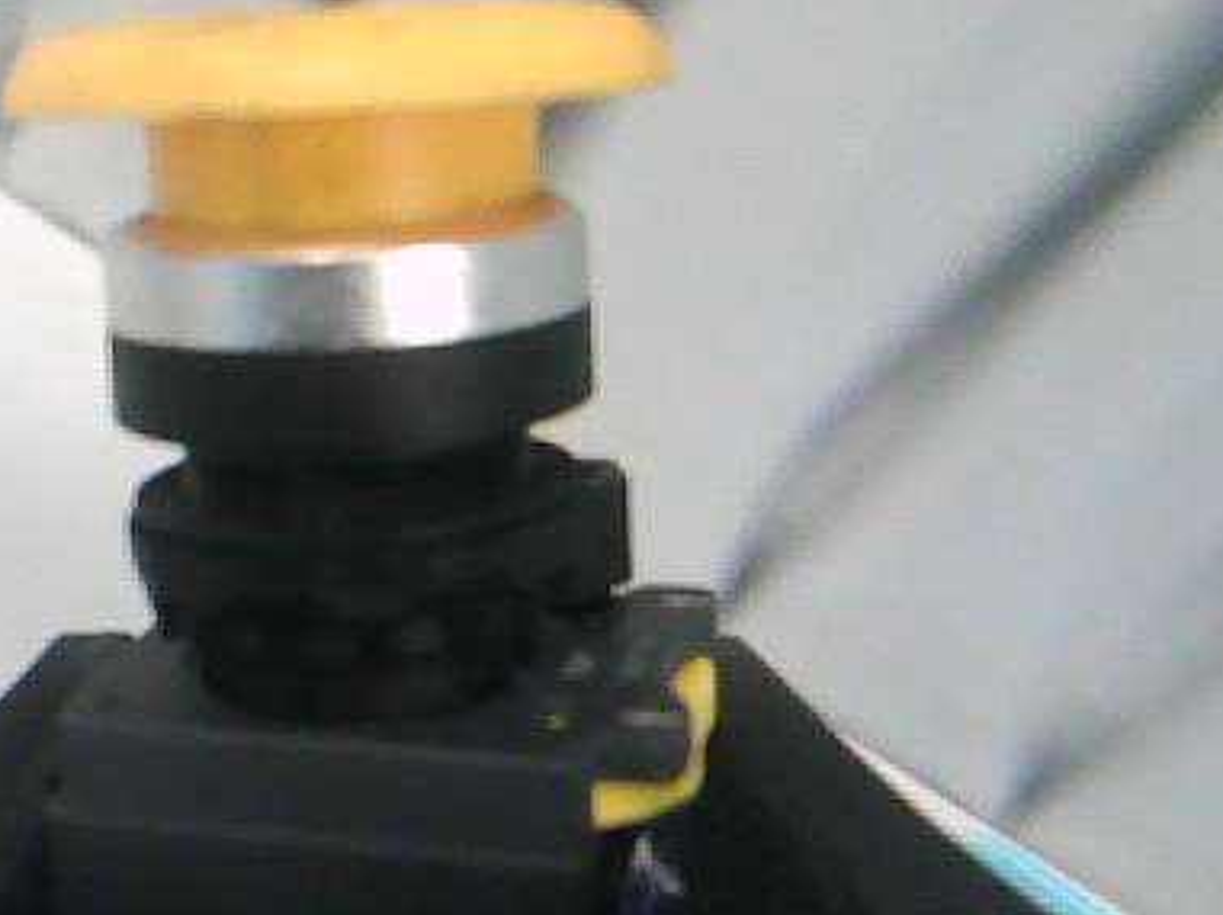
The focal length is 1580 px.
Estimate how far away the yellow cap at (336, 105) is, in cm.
8.9
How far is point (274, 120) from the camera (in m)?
0.090
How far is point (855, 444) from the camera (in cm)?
49.6
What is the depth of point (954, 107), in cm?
40.6
